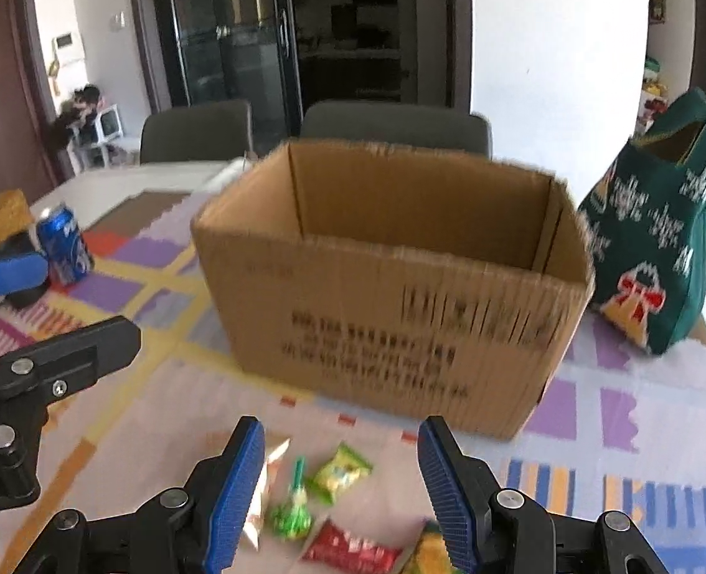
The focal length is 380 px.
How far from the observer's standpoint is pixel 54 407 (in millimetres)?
280

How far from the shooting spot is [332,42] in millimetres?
3127

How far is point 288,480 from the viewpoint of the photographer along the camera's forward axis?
237mm

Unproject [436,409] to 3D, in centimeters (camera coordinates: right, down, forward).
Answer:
(5.8, 8.3, 25.0)

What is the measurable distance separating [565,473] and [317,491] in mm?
179

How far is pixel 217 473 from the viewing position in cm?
8.1

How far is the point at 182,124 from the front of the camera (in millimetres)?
872

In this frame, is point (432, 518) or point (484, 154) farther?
point (484, 154)

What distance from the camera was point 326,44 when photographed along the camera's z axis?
3118 mm

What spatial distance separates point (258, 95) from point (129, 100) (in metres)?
0.779

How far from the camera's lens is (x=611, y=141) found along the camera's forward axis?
105.0 centimetres

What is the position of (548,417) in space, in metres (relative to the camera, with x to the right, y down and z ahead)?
(0.157, 0.100, 0.264)

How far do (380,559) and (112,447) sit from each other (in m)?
0.230

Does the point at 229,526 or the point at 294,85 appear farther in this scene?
the point at 294,85

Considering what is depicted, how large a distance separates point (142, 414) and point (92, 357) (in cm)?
22.5

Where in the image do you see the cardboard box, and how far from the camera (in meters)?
(398, 291), 0.192 meters

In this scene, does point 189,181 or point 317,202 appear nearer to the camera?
point 317,202

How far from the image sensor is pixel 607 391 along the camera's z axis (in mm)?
275
